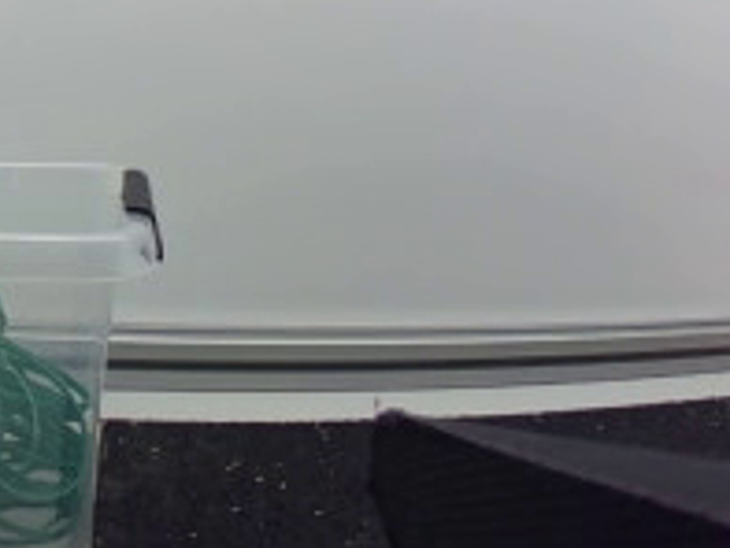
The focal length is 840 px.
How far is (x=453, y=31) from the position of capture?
0.641 metres

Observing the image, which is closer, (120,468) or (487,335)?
(120,468)

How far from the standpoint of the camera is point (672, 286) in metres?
0.762

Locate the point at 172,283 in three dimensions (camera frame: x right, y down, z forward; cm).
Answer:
(-14.7, 0.7, 63.0)

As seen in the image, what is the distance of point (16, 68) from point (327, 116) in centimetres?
23.6

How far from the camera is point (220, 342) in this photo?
0.609 metres

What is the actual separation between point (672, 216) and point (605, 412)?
233 millimetres

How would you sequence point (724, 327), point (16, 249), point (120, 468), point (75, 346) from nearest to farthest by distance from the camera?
1. point (16, 249)
2. point (75, 346)
3. point (120, 468)
4. point (724, 327)

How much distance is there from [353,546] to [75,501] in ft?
0.478

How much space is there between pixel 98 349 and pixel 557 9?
50.7cm

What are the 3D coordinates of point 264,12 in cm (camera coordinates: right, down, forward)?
(-6.9, -19.2, 59.7)

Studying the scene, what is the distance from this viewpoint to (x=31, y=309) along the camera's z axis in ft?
0.941

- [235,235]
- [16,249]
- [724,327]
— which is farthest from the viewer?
[724,327]

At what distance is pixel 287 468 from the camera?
0.480 m

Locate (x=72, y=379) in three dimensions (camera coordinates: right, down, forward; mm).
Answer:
(-110, 41, 305)

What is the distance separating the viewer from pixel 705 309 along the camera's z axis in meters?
0.782

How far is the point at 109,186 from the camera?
44.5 centimetres

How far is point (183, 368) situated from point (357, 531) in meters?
0.235

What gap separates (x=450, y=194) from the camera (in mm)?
674

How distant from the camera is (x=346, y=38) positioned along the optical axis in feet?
2.030

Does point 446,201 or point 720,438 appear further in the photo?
point 446,201

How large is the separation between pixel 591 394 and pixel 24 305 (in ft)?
1.656

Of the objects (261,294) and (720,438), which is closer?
(720,438)
